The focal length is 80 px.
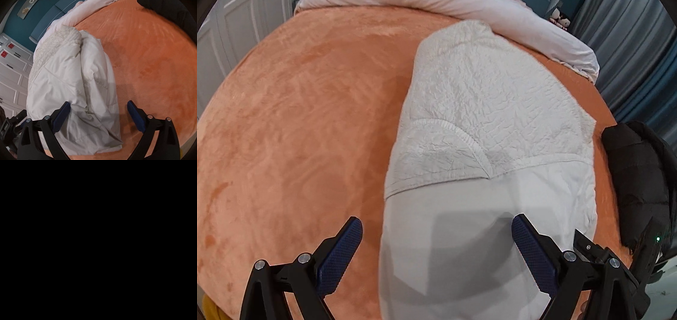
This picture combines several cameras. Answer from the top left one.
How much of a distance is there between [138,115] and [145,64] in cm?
9.9

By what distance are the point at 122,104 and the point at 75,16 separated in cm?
82.2

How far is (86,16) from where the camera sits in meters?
0.547

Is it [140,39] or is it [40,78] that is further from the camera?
[140,39]

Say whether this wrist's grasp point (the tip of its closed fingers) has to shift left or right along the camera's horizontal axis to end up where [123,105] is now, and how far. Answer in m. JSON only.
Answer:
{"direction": "right", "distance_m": 0.043}

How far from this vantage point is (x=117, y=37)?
204 mm

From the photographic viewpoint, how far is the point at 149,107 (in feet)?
0.315

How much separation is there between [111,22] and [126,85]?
0.987ft

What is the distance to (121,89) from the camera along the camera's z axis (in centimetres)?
13.4

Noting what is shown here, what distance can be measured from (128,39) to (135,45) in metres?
0.035

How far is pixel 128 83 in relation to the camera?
0.130 meters

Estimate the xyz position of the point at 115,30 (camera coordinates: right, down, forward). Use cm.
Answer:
(6.1, -18.2, 22.9)

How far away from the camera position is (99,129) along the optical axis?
0.085 m

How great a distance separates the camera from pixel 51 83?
11.2cm

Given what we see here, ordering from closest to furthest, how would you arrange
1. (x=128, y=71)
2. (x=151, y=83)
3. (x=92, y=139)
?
(x=92, y=139)
(x=151, y=83)
(x=128, y=71)

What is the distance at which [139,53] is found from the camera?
0.138 m

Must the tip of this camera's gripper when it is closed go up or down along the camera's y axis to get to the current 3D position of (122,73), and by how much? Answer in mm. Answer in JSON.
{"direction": "up", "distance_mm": 48}

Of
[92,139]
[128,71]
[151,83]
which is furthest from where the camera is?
[128,71]

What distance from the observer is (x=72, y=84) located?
98 millimetres

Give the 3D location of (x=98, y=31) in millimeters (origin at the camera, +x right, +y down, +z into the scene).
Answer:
(-2, -213, 288)

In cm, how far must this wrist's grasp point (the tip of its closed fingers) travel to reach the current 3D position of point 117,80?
5.3

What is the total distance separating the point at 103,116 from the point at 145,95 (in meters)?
0.076

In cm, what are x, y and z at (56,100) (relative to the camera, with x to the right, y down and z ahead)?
(-6.7, 3.2, 10.3)

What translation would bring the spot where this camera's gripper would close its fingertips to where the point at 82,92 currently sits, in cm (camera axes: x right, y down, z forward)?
(-2.2, -2.0, -3.0)

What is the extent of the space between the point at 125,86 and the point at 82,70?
0.265ft

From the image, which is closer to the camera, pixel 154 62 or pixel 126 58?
pixel 154 62

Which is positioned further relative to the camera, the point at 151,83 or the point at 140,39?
the point at 140,39
